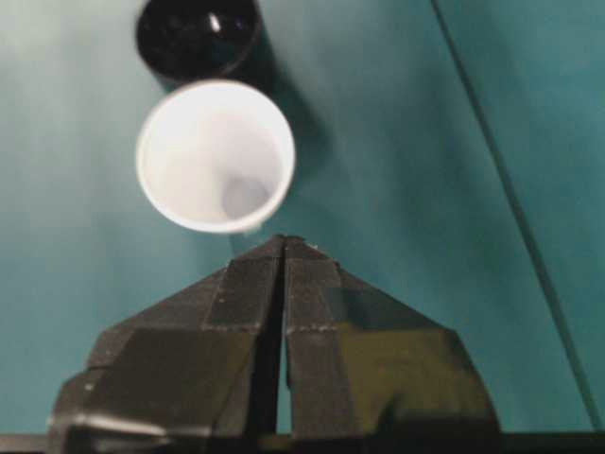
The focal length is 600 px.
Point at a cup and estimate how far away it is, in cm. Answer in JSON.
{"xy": [217, 156], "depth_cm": 34.6}
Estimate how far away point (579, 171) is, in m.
0.349
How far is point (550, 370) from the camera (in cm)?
32.4
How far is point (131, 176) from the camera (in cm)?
37.8
